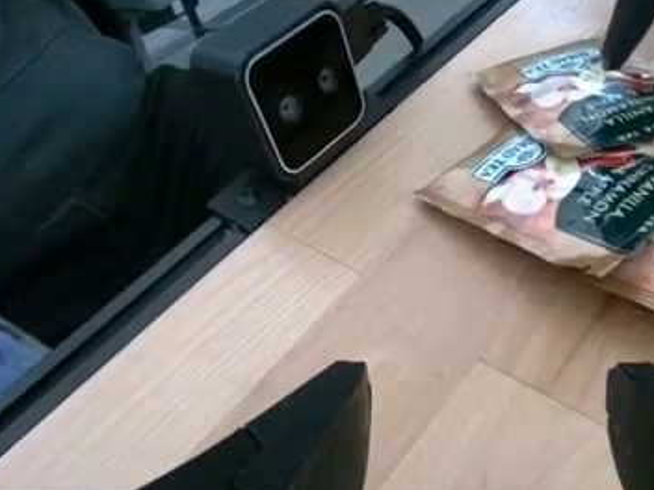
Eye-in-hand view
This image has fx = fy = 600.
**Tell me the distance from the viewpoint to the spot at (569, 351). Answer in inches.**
around 5.9 inches

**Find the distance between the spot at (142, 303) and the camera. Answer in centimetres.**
around 20.1 centimetres

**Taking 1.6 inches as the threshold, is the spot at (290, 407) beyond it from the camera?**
yes

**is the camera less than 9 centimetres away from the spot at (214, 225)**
no

